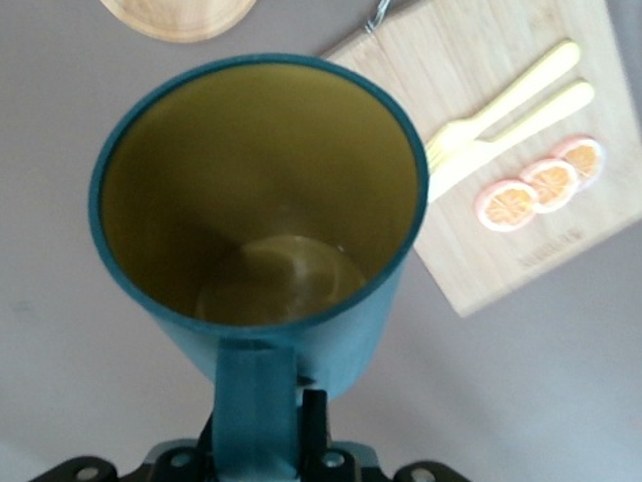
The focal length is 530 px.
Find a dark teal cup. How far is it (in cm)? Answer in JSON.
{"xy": [259, 193], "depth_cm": 18.8}
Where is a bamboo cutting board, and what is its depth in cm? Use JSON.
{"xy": [455, 48], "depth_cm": 43.2}
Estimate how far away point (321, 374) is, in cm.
14.6
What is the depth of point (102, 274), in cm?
51.9
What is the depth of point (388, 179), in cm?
15.3
